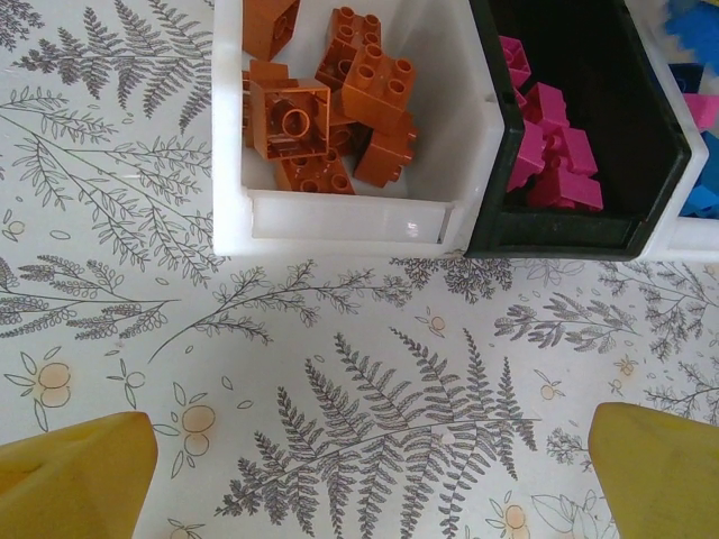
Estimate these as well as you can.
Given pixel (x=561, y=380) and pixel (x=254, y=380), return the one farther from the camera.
pixel (x=561, y=380)

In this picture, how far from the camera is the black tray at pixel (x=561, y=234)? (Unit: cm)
23.6 centimeters

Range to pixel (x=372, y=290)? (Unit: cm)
23.0 centimeters

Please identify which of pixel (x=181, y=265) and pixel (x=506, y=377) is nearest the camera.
pixel (x=181, y=265)

